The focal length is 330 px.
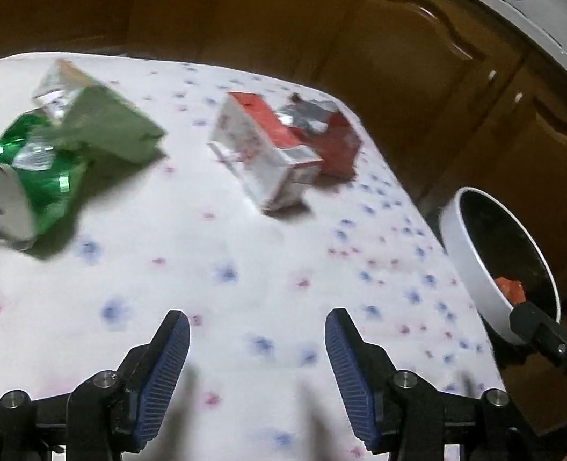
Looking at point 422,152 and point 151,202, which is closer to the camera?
point 151,202

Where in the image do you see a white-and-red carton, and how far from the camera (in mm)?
(264,148), 216 mm

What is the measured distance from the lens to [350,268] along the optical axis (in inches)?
9.09

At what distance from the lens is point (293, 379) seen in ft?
0.533

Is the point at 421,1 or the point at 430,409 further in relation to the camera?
the point at 421,1

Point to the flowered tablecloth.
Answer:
(216, 256)

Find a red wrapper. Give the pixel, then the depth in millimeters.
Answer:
(336, 137), 255 millimeters

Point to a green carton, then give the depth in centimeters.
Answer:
(114, 121), 17.5 centimeters

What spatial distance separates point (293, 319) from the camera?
0.188 m

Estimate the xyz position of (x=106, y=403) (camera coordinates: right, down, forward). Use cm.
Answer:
(-4.1, 4.1, 6.3)

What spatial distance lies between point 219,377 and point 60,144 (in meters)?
0.157

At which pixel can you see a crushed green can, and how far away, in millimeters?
[22,186], 124 millimeters

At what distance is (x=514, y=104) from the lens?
20.52 inches

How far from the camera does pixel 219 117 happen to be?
0.245 m

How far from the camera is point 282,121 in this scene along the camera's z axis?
0.846 feet

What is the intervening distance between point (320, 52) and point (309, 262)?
2.328ft

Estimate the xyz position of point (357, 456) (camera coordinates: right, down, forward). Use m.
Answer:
(0.043, 0.120, 0.144)

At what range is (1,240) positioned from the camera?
14.0 cm

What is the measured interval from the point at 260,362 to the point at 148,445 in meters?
0.071

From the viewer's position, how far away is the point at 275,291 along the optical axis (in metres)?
0.196

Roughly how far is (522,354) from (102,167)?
0.419 meters

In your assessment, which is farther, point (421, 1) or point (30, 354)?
point (421, 1)
